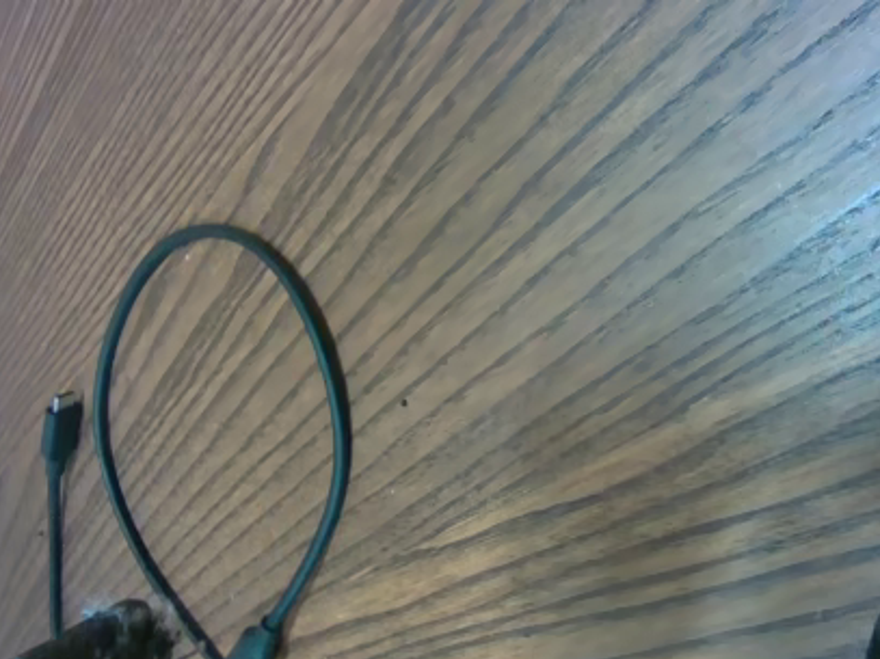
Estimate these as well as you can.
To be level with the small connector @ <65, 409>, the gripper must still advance 17.8cm.
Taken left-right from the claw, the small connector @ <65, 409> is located 18.7cm to the left.
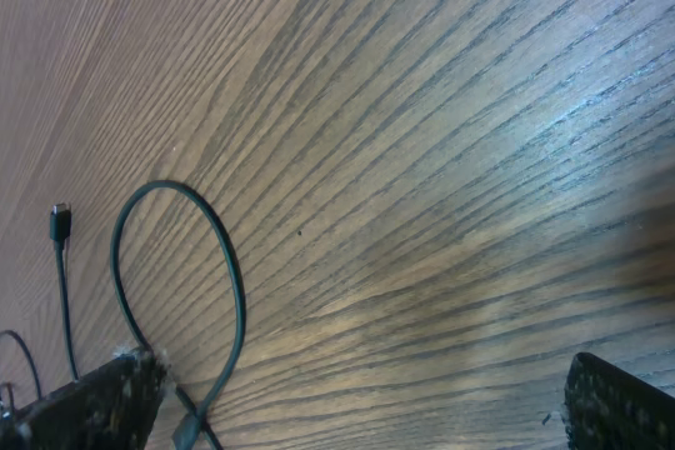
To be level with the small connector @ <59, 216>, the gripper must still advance 20.7cm.
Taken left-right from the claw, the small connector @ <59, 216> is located 23.9cm to the left.
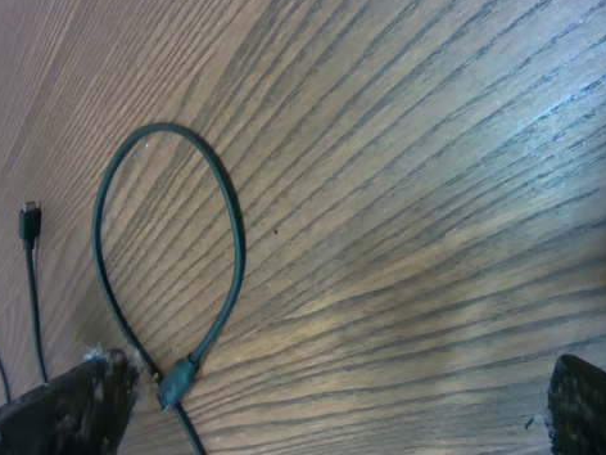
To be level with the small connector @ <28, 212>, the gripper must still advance 20.7cm.
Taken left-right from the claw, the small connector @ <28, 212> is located 23.9cm to the left.
